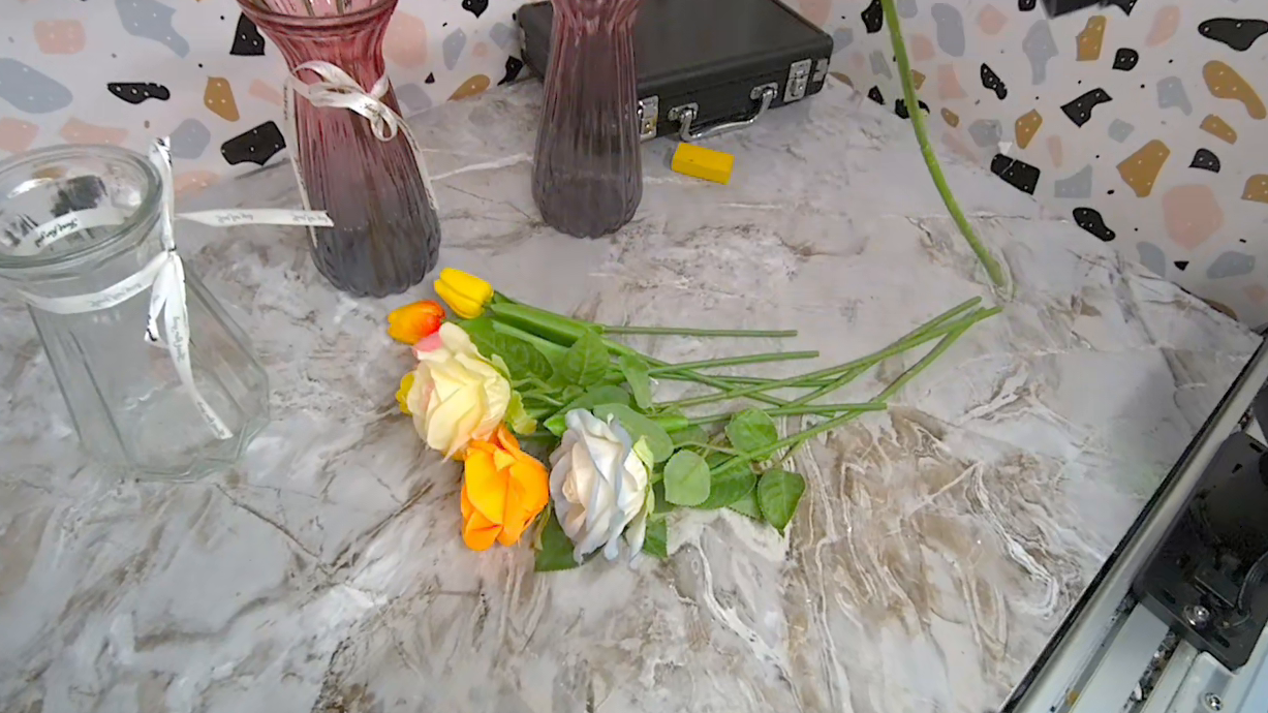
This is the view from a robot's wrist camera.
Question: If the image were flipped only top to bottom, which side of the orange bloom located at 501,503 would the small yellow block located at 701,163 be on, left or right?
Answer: Right.

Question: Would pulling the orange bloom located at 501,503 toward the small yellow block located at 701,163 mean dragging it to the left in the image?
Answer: No.

